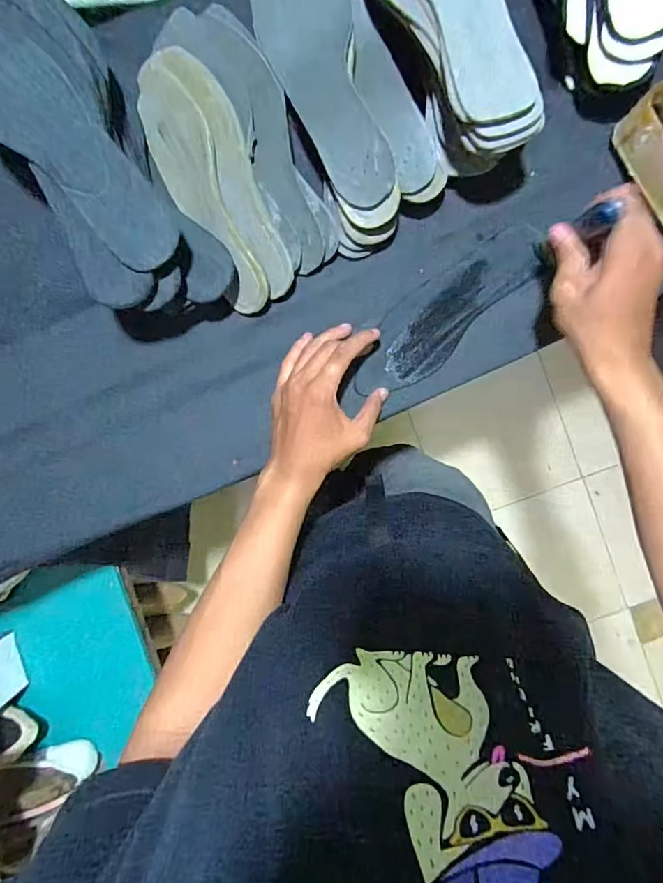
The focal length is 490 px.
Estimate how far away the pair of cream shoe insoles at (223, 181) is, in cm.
46.3
